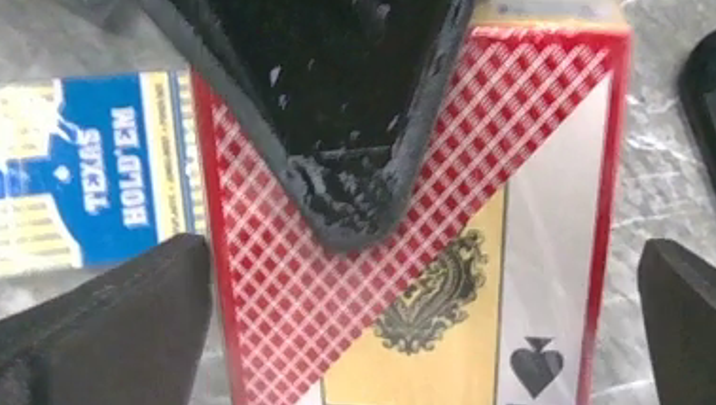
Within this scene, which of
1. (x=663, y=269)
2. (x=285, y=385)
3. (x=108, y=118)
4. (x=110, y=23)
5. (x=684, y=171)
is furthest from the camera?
(x=684, y=171)

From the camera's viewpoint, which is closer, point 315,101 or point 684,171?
point 315,101

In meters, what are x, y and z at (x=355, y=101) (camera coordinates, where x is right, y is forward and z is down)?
(0.000, 0.116, -0.014)

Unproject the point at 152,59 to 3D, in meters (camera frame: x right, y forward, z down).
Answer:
(-0.077, 0.321, -0.055)

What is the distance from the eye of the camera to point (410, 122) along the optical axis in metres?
0.12

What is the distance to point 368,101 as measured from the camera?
116 mm

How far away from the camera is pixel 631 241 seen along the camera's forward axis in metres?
0.37

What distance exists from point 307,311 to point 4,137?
184 millimetres

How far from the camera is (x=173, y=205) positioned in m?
0.30

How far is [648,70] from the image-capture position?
37.9cm

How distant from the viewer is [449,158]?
5.09 inches

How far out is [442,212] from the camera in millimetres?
133

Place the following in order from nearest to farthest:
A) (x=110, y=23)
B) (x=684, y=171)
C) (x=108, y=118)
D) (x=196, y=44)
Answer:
1. (x=196, y=44)
2. (x=108, y=118)
3. (x=110, y=23)
4. (x=684, y=171)

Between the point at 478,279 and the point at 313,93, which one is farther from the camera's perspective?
the point at 478,279

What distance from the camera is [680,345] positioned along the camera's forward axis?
11.9 cm

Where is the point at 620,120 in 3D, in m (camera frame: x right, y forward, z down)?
(0.041, 0.123, -0.013)

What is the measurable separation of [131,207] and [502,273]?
0.19m

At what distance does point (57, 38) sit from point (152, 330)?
0.21 m

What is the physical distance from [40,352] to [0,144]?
8.28 inches

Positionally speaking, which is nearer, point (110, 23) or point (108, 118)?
point (108, 118)

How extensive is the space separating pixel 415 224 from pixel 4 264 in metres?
0.20

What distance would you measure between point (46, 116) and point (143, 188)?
0.04m

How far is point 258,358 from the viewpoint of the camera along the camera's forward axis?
0.15 meters
